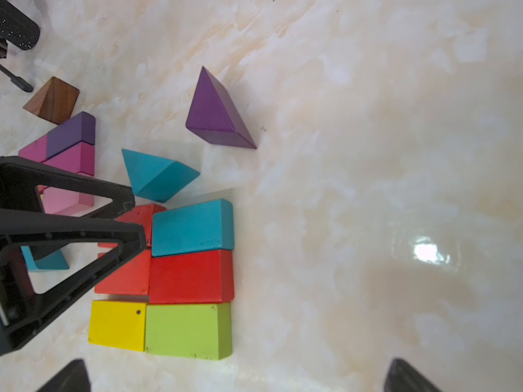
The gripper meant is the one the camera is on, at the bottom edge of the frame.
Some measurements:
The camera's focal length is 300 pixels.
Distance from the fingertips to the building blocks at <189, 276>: 4.2 in.
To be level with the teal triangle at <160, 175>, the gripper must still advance 5.2 in.
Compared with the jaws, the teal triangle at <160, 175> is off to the left.
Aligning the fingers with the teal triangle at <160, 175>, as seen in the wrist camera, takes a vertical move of 0.5 in up.
